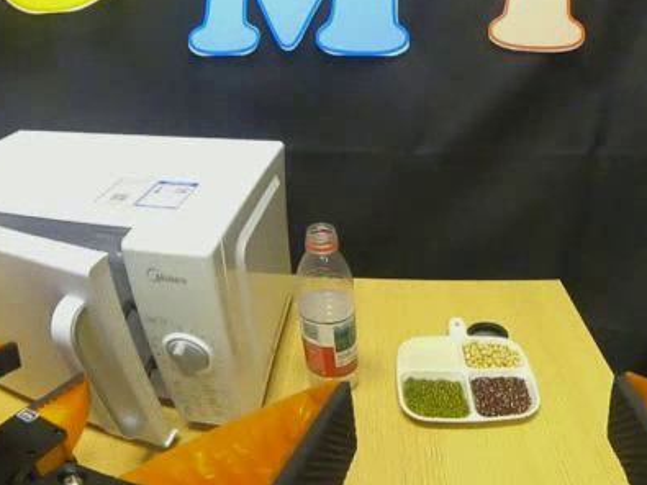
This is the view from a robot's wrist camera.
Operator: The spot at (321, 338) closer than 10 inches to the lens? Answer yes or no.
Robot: No.
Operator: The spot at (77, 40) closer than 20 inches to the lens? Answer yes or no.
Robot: No.
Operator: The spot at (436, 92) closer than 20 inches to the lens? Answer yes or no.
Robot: No.
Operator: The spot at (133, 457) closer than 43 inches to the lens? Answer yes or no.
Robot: Yes.
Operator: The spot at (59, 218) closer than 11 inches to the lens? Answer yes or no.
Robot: No.
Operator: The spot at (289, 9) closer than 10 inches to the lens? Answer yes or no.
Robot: No.
